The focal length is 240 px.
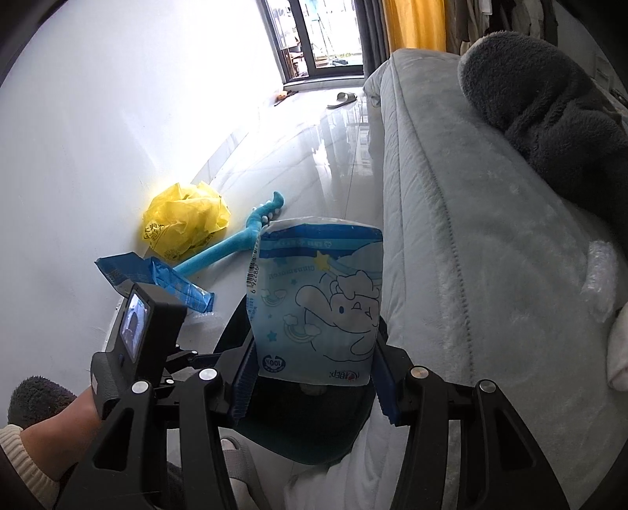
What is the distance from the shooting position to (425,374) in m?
0.07

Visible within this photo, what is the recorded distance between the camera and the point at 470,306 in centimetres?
12.7

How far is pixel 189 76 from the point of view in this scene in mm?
777

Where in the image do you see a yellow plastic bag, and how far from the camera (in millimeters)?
(185, 220), 739 millimeters

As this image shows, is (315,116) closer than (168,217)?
No

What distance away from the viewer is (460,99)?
274mm

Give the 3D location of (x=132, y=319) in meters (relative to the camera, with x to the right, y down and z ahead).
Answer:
(-0.148, 0.045, 0.154)

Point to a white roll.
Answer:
(620, 353)

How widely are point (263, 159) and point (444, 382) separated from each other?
3.930 ft

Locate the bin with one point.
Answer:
(314,439)

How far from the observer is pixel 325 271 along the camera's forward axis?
0.09 metres

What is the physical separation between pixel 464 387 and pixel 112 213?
94.8cm

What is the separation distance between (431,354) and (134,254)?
0.52m

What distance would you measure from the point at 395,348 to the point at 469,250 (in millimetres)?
105

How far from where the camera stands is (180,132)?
838 millimetres

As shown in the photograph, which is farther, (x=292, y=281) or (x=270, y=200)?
(x=270, y=200)

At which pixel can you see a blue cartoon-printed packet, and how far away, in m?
(318,298), 0.095 m

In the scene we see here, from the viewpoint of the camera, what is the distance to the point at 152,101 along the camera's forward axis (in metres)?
0.64

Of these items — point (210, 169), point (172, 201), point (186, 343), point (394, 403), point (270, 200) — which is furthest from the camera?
point (210, 169)

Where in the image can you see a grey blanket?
(550,98)

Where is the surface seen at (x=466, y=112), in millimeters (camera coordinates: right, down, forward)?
(225, -224, 248)

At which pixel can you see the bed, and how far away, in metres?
(491, 275), 0.130 metres

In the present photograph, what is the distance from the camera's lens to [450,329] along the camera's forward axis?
0.13m
